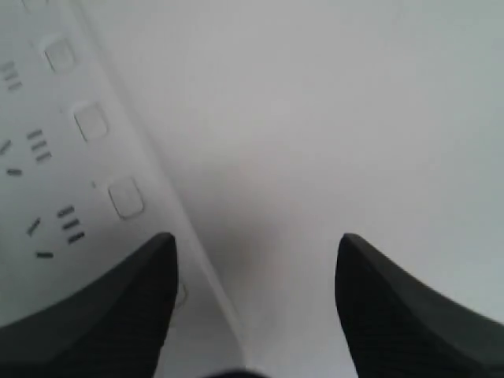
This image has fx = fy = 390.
To center the power strip located at <55, 181> on the gripper's axis, what sideways and vertical motion is required? (Unit: centimeters) Roughly is fine. Return JSON. Count right and up as positive. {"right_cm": -8, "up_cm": 1}
To center the switch located at <127, 198> on the gripper's axis, what sideways and vertical motion is required? (Unit: centimeters) Roughly is fine. Return JSON. Count right and up as positive. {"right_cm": -5, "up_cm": 1}
how far forward along the approach axis is the switch located at <127, 198> relative to the finger tips
(Unit: centimeters) Roughly is fine. Return JSON. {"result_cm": 5}
Question for the scene: gripper goes 2 centimetres ahead in its facing direction — is the power strip located at <55, 181> still beyond it? Return JSON. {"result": true}
